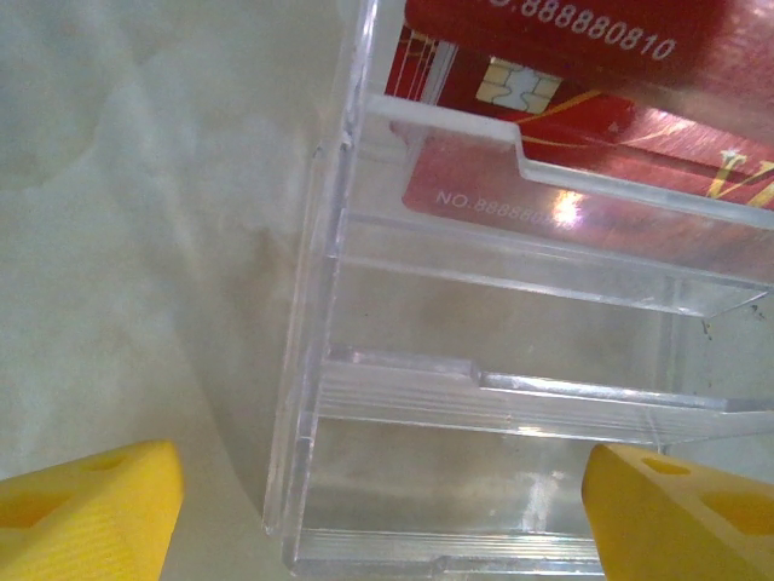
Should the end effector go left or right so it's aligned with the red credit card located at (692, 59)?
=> right
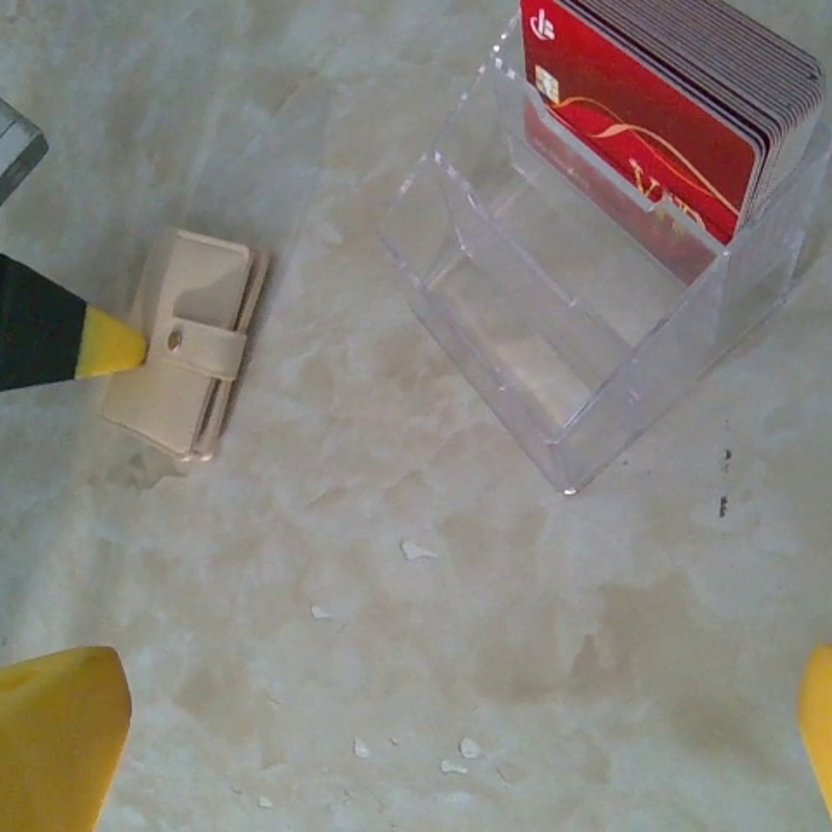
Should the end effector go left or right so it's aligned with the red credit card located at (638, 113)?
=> right
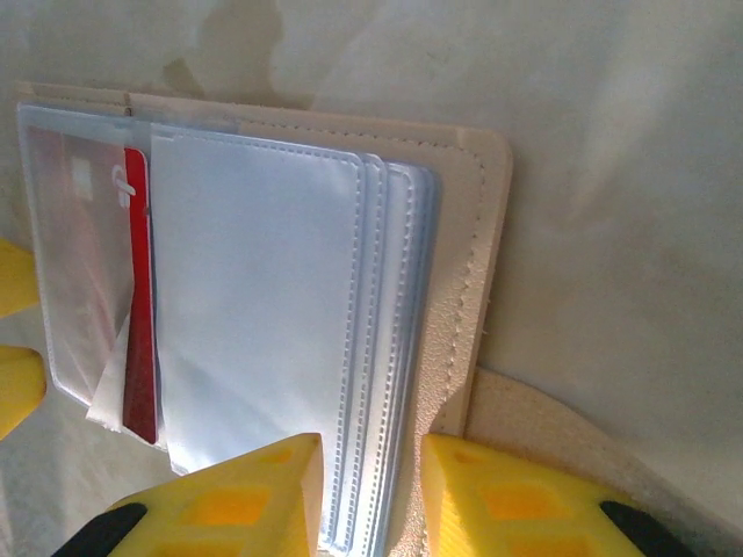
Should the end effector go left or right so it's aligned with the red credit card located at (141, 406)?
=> left
